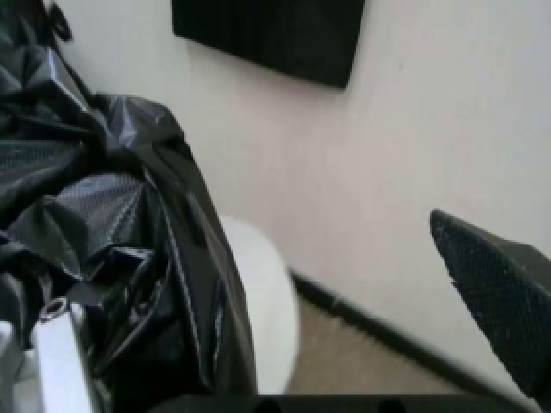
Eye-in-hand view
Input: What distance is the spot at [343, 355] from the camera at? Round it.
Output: about 61 centimetres
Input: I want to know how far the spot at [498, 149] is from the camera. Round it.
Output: about 35 centimetres
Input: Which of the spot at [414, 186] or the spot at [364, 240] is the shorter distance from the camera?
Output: the spot at [414, 186]
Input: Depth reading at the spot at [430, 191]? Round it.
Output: about 42 centimetres
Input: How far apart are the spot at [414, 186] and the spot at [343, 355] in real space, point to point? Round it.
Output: about 33 centimetres
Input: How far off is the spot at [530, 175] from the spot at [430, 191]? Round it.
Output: about 11 centimetres
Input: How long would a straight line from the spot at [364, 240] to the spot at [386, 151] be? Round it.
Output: about 14 centimetres
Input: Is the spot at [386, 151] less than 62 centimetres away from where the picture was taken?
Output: yes
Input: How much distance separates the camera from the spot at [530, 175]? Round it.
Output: about 35 centimetres
